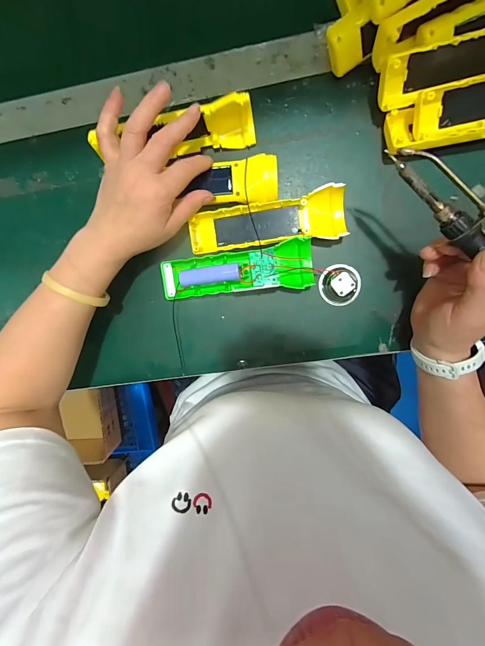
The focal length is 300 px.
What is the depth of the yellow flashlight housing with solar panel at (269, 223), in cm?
32.3
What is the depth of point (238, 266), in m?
0.318
